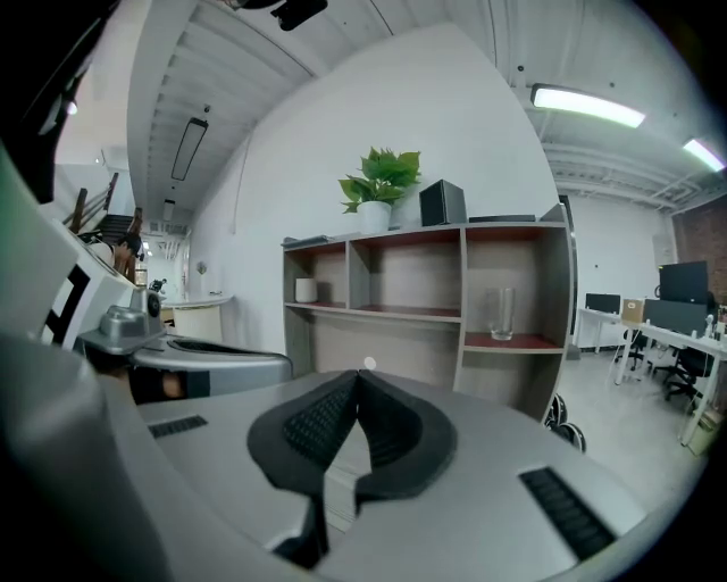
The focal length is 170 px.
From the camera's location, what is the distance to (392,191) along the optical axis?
18.17 inches

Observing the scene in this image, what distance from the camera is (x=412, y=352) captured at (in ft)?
1.739

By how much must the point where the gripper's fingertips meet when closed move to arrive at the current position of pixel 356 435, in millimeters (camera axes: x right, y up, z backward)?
(-4, -351, -273)

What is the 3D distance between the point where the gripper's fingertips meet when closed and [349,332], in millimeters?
561

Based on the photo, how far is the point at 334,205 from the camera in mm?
682

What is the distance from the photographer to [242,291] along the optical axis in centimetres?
116.1

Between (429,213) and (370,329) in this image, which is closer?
(429,213)

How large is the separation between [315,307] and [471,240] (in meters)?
0.523

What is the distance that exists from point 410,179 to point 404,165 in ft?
0.133

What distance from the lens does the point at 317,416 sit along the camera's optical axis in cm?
6.8

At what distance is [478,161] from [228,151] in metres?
2.818

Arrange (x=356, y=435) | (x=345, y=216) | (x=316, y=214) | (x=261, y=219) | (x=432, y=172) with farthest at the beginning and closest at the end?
(x=261, y=219) > (x=316, y=214) > (x=345, y=216) > (x=432, y=172) > (x=356, y=435)

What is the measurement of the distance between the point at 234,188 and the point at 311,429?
205.9 centimetres

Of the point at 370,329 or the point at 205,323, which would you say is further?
the point at 205,323

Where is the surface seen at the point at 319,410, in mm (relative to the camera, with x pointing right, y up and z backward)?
(-19, -59, -70)

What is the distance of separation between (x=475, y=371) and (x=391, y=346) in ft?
0.927

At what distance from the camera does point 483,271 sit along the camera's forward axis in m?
0.423

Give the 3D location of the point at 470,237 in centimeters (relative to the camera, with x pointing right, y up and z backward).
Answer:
(29.0, 13.3, -39.3)

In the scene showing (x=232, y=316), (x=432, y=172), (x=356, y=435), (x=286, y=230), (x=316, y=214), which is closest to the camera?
(x=356, y=435)

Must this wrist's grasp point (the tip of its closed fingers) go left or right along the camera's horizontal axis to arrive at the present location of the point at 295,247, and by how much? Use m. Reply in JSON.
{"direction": "left", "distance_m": 0.227}

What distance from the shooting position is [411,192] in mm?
518

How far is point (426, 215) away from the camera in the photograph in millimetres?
404

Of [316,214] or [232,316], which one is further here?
[232,316]

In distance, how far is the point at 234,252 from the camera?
124.4 cm

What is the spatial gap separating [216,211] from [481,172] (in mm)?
2546

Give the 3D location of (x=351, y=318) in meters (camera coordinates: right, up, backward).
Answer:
(-0.033, -0.118, -0.640)

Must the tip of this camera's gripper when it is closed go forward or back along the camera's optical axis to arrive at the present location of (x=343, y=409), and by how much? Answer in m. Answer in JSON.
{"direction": "back", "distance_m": 0.018}
